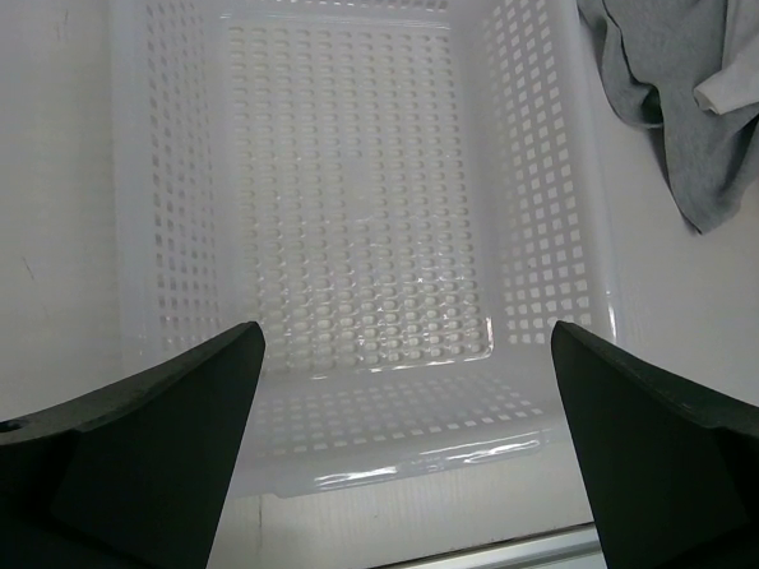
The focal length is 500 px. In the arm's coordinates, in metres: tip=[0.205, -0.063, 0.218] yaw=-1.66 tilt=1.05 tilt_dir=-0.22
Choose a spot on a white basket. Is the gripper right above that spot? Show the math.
White basket: pixel (359, 170)
Going straight down, the gripper lands at: (343, 341)
Error right in the picture ≈ 0.009 m
Error up in the picture ≈ 0.124 m
Picture right, in the arm's axes = (cos(yaw), sin(yaw)) = (cos(-1.66), sin(-1.66)) = (-0.089, -0.996)
Picture up, in the arm's axes = (-sin(yaw), cos(yaw)) = (0.996, -0.089)
Move = error right × picture right + error up × picture up = 0.009 × (-0.089, -0.996) + 0.124 × (0.996, -0.089) = (0.123, -0.020) m
New position = tip + move = (0.205, -0.063) + (0.123, -0.020) = (0.328, -0.083) m
Distance to move = √(0.123² + (-0.020)²) = 0.125 m
Lined up (within 0.02 m)? 0.125 ≥ 0.02, so no
